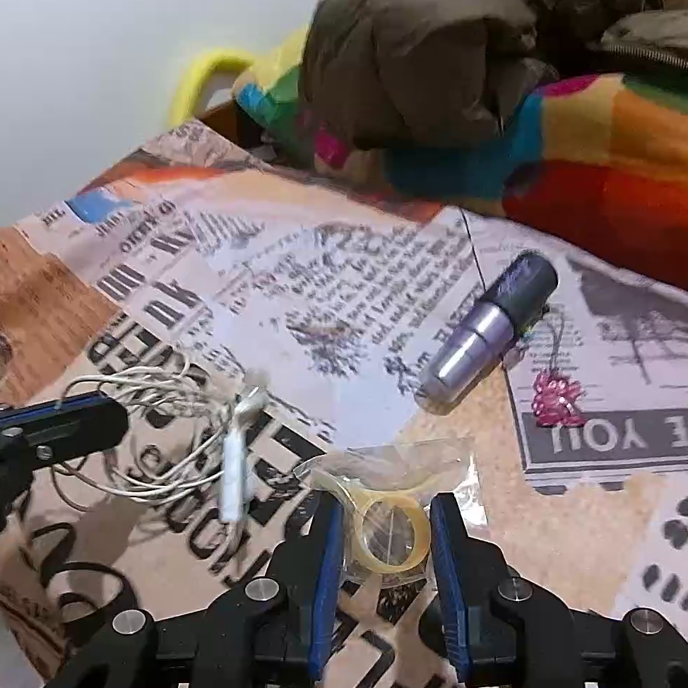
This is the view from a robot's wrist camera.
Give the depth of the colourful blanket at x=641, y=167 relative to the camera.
24.5 cm
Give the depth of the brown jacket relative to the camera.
19.5 cm
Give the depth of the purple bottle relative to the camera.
18.1 cm
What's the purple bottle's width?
2.5 cm
